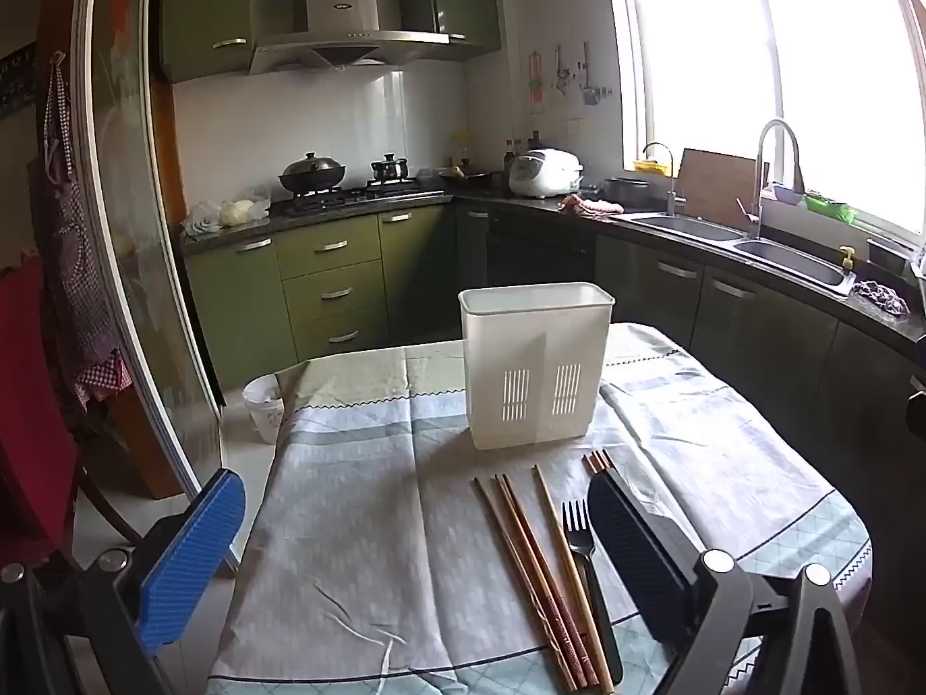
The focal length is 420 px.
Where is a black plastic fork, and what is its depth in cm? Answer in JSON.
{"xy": [588, 575], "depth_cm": 27.9}
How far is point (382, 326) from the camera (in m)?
2.044
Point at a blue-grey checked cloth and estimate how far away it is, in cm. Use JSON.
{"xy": [365, 524], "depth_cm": 35.5}
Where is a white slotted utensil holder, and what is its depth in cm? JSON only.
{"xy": [535, 366], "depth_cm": 38.2}
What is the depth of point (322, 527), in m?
0.352
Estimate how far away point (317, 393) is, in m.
0.553
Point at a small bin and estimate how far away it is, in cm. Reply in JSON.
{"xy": [264, 406], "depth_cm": 152.2}
